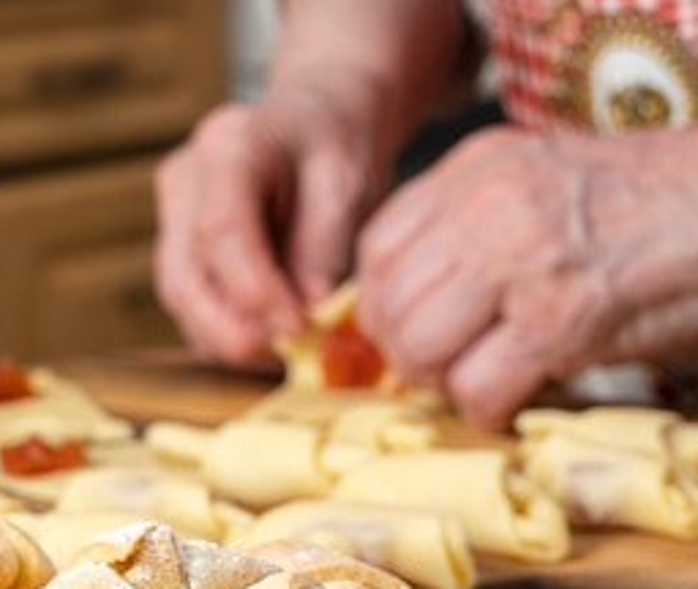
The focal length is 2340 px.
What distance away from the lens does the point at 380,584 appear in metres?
0.71

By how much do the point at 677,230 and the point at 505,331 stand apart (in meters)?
0.11

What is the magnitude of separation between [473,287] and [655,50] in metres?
0.19

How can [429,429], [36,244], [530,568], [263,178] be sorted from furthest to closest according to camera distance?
[36,244] → [263,178] → [429,429] → [530,568]

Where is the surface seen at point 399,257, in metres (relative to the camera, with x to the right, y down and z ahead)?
(0.03, -0.02, 1.24)

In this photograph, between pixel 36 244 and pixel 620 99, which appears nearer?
pixel 620 99

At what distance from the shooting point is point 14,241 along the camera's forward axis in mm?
3024

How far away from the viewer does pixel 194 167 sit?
1441mm

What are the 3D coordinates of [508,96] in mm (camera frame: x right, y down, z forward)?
(99, -122, 1465)

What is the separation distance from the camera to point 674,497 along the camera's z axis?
105 cm

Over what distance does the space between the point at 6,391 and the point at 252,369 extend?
19 cm

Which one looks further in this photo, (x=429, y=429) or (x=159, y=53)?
(x=159, y=53)

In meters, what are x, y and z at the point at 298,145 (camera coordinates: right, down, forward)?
(-0.03, -0.09, 1.46)

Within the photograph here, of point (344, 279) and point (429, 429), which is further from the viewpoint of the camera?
point (344, 279)

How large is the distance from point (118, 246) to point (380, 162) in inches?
68.0

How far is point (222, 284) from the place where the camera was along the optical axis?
1.40 meters

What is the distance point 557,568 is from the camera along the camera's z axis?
0.99m

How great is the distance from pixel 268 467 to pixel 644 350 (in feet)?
0.70

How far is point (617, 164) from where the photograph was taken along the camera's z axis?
1.18m

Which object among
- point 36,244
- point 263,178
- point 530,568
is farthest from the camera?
point 36,244

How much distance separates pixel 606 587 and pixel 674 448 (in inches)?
6.9

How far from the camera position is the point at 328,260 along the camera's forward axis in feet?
4.78

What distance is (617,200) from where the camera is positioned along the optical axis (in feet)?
3.83
